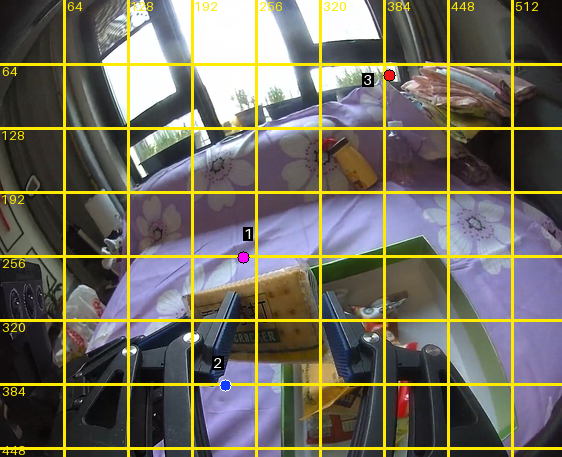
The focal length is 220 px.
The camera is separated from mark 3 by 94.5cm.
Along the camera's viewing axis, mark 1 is 45.7cm out.
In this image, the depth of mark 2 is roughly 24.4cm.
